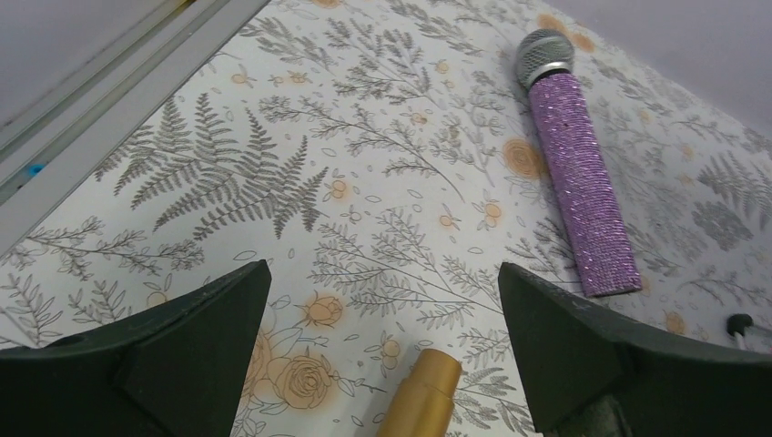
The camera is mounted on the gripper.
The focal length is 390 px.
Question: how much left or right till im lined up with the gold cylinder
Answer: 2 cm to the right

Question: Quick one: depth of the gold cylinder?
[a] 56 cm
[b] 33 cm
[c] 19 cm
[d] 97 cm
Answer: [c]

